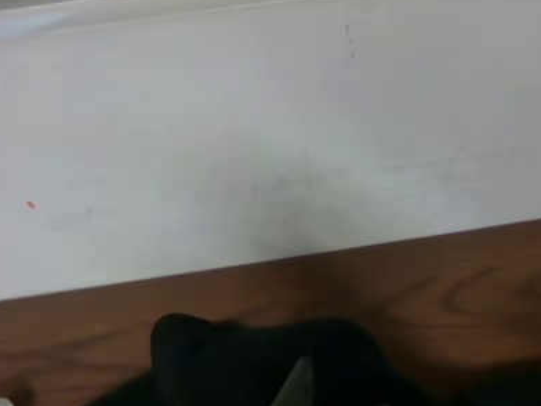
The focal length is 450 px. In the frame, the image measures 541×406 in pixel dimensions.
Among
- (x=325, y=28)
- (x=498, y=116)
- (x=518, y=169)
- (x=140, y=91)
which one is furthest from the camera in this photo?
(x=518, y=169)

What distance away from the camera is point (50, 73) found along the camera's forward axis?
414 millimetres

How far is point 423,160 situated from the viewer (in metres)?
0.504

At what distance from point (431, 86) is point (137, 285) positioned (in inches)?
18.22

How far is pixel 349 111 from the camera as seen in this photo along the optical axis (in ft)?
1.475

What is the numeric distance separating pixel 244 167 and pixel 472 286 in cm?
32.7

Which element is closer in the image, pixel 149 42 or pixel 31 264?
pixel 149 42

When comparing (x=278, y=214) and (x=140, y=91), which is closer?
(x=140, y=91)

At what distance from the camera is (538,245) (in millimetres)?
573

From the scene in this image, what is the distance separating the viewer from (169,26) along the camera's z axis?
1.261 ft

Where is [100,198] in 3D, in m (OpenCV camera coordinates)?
(-0.186, -0.005, 0.527)

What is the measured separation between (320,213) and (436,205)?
153 millimetres

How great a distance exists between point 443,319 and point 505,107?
0.860 ft

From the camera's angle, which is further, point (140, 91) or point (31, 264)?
point (31, 264)

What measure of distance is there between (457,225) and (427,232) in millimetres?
44

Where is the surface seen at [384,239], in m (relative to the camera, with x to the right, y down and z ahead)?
(0.160, 0.051, 0.613)

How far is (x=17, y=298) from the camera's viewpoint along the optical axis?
26.08 inches

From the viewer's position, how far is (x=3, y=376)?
585 mm

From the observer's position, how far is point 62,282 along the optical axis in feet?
2.108

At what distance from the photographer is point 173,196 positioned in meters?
0.532

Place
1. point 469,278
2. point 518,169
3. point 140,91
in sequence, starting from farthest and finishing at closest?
point 469,278 > point 518,169 > point 140,91

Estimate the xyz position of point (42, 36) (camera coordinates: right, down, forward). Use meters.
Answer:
(-0.181, -0.133, 0.390)

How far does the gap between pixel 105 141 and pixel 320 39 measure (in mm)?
234
